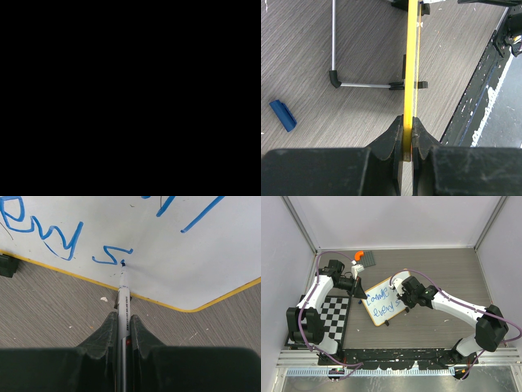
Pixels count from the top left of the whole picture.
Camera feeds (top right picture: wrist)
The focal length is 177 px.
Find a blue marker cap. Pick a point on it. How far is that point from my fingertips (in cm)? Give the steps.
Where the fingertips would meet: at (406, 120), depth ≈ 14.9 cm
Blue marker cap: at (283, 116), depth ≈ 21.8 cm
Ahead = object depth − fingertip depth = 21.8 − 14.9 = 6.9 cm
Right of the fingertips ≈ -15.5 cm
Down from the fingertips ≈ 0.3 cm
Total distance = √(ahead² + right² + down²) = √(6.9² + (-15.5)² + 0.3²) = 17.0 cm
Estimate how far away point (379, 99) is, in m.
0.30
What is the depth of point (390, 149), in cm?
8.0
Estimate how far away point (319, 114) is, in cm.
25.1
